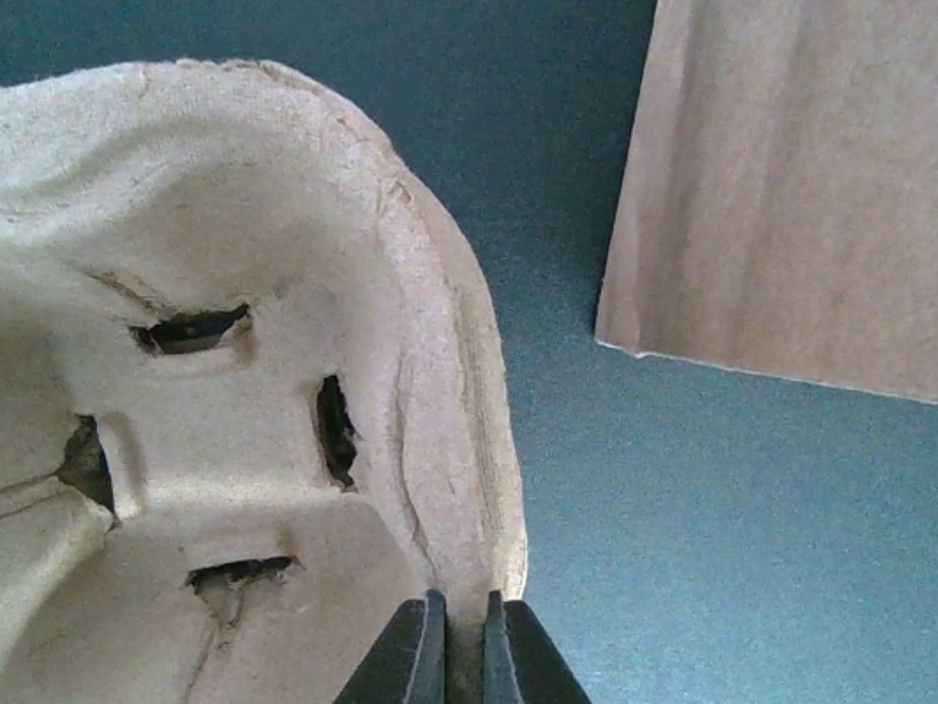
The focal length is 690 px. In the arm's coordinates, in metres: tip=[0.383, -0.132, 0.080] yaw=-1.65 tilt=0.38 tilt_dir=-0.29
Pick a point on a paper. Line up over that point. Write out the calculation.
Paper: pixel (820, 205)
Going straight down, the gripper lands at: (464, 635)
Gap right in the picture ≈ 0.043 m
Gap up in the picture ≈ 0.058 m
Picture right, in the arm's axes = (cos(yaw), sin(yaw)) = (cos(-1.65), sin(-1.65)) = (-0.079, -0.997)
Picture up, in the arm's axes = (-sin(yaw), cos(yaw)) = (0.997, -0.079)
Move = gap right × picture right + gap up × picture up = 0.043 × (-0.079, -0.997) + 0.058 × (0.997, -0.079) = (0.054, -0.047) m
Goal = tip + move = (0.383, -0.132) + (0.054, -0.047) = (0.437, -0.179) m
Distance to move = √(0.054² + (-0.047)²) = 0.072 m
Lined up before moving (within 0.02 m)? 0.072 ≥ 0.02, so no
